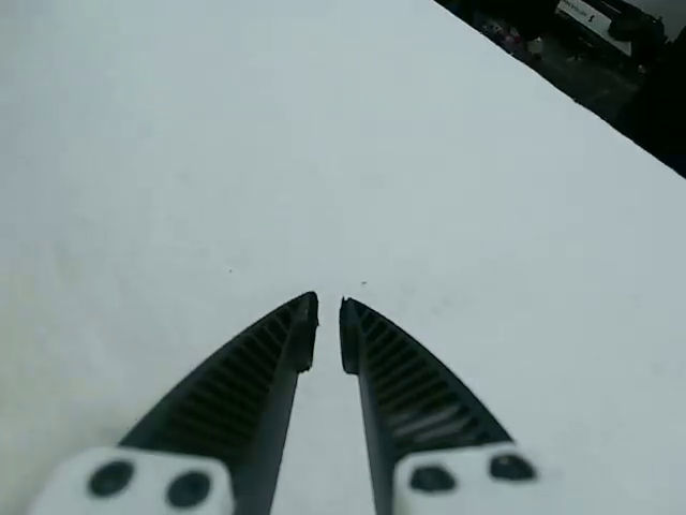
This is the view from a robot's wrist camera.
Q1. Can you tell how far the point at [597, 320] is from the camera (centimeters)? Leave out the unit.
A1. 27.3

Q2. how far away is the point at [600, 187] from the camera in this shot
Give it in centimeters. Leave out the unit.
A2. 35.6

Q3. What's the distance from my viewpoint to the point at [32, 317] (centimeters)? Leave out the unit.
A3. 21.6

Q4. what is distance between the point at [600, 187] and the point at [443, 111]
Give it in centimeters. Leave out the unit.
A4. 13.1

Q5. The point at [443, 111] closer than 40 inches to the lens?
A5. Yes.

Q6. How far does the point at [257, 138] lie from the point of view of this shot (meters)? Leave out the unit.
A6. 0.324

